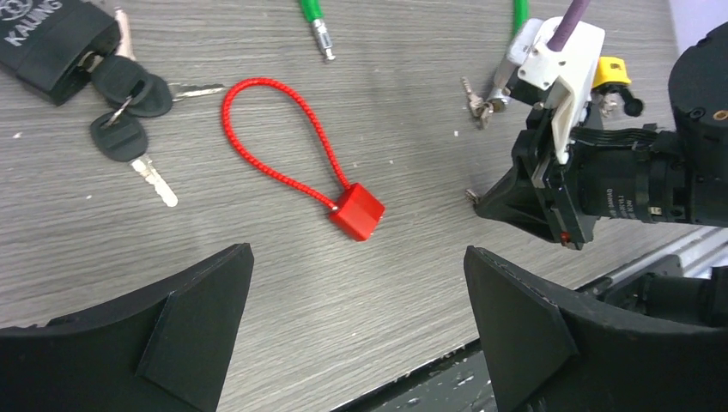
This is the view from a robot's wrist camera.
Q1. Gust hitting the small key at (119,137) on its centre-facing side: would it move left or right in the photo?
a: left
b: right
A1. a: left

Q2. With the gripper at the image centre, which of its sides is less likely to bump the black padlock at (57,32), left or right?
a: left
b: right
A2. b: right

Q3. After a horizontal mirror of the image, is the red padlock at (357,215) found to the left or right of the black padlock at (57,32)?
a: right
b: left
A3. b: left

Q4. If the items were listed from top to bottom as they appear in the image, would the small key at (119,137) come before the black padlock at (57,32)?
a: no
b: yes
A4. a: no

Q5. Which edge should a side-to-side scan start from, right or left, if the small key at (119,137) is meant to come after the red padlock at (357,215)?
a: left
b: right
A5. b: right

